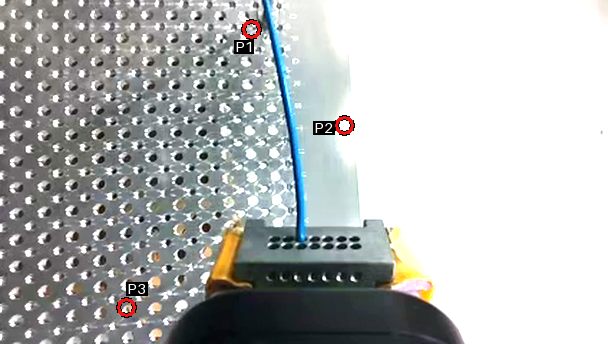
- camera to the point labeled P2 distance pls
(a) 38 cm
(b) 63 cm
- a
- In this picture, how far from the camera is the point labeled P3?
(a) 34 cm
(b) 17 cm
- a
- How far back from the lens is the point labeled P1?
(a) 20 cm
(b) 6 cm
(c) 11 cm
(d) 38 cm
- d
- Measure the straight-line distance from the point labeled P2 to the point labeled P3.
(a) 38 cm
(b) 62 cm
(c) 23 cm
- c
